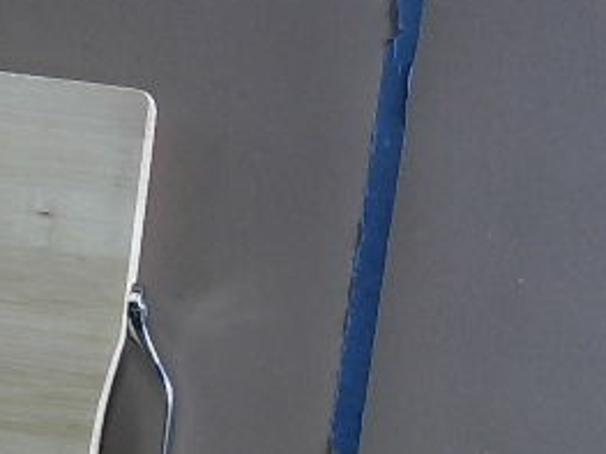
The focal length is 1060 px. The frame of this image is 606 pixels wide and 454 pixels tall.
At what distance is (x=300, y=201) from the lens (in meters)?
0.358

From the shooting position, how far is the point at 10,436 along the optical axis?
0.340 metres

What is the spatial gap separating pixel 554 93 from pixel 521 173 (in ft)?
0.093

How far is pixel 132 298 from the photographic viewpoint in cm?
34.5

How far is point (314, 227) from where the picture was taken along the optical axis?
35.8 centimetres

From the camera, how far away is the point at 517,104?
1.181 ft

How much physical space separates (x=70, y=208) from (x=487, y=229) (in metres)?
0.138

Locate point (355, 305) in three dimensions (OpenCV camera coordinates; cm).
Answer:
(1.8, 2.6, 35.8)

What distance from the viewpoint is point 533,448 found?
357 millimetres

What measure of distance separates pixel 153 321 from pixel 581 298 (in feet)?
0.471

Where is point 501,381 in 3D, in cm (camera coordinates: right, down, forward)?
(6.6, 5.2, 35.7)

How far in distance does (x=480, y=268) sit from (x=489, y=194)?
25mm

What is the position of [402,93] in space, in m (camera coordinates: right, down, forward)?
(0.033, -0.044, 0.360)

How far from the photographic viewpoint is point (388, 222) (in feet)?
1.176

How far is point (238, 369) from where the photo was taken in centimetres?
35.6

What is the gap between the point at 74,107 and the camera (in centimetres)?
34.5

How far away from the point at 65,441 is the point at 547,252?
0.171 metres
